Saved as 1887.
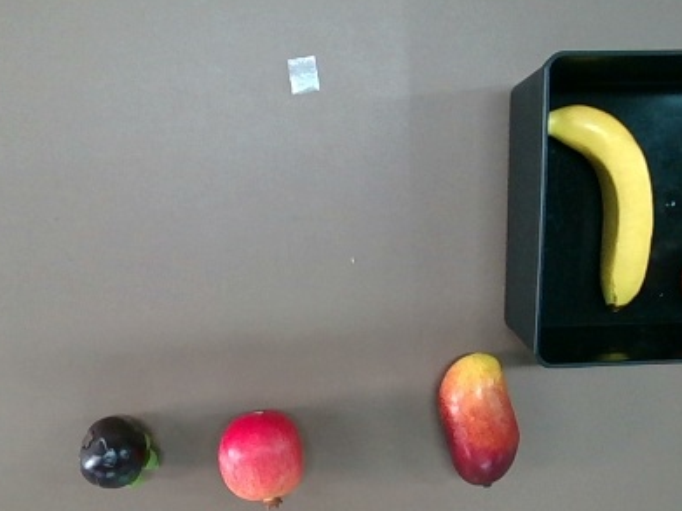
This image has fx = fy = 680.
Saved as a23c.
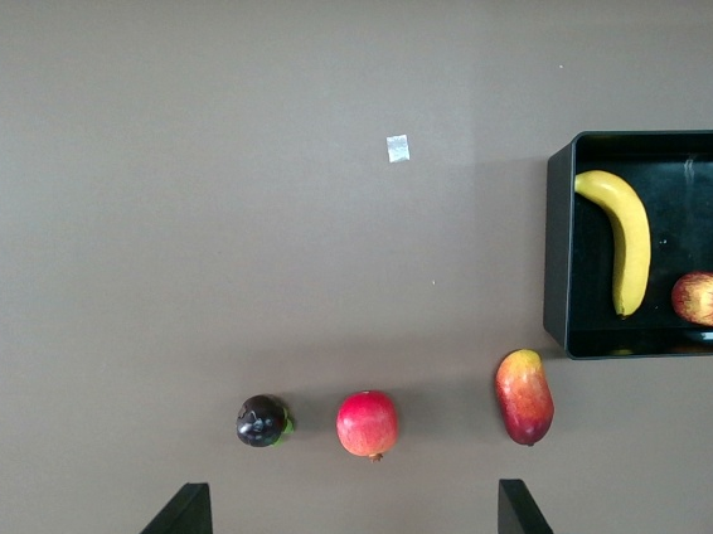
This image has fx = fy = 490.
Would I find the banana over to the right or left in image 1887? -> Right
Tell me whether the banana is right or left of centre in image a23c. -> Right
